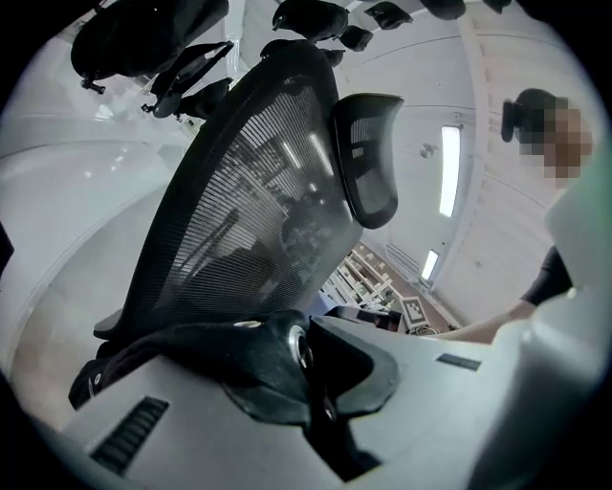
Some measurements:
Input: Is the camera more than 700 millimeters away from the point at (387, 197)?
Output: no
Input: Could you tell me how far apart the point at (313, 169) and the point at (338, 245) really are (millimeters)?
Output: It's about 248 millimeters.
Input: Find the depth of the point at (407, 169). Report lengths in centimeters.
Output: Roughly 208.6 centimeters from the viewpoint.
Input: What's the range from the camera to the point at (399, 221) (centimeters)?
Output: Roughly 339.3 centimeters from the viewpoint.
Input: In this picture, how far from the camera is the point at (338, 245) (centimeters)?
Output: Its depth is about 42.1 centimeters.
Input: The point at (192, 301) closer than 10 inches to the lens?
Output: yes
